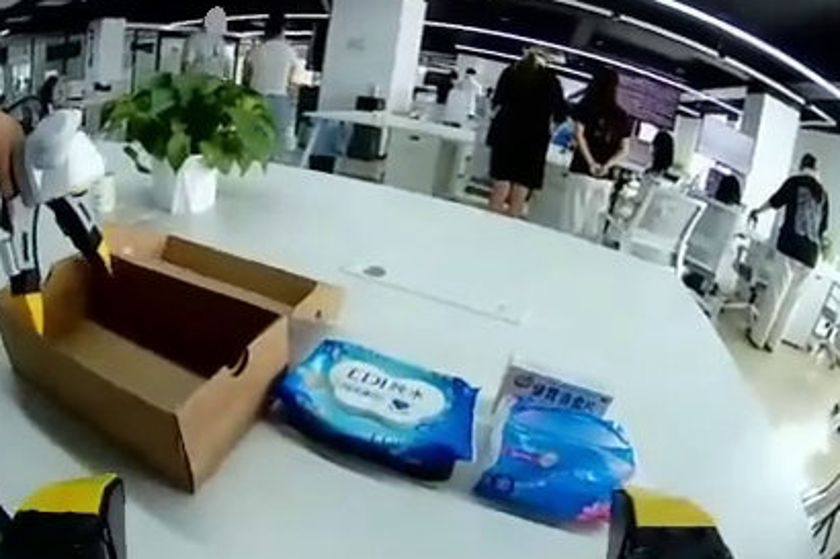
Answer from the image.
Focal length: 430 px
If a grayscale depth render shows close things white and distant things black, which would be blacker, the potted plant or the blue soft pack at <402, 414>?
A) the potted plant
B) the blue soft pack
A
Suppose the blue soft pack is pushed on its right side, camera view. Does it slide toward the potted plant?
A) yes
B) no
A
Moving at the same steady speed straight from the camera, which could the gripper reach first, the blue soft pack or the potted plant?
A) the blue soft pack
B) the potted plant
A
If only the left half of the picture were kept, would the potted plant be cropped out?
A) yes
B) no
B
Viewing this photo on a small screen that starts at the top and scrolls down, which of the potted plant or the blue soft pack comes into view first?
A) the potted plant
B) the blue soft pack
A
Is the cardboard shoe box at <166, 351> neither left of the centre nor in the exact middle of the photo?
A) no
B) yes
A
